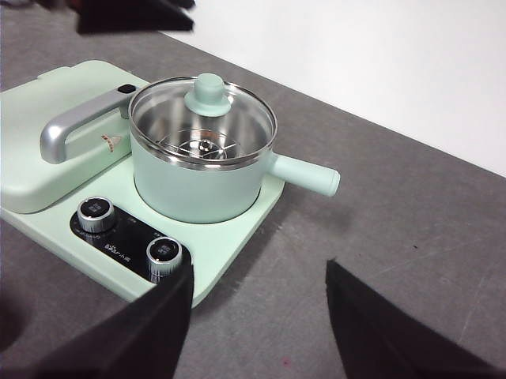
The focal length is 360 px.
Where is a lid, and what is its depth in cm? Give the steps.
Pixel: (215, 114)
Edge pixels: (132, 121), (276, 121)
Apparent size = 276 − 132 = 144 px
Physical size ≈ 15.3 cm
Distance from the camera = focal length × physical size / apparent size = 360 × 15.3 / 144 = 38.2 cm
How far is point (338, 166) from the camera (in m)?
0.609
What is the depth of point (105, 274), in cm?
33.1
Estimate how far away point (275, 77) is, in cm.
78.7
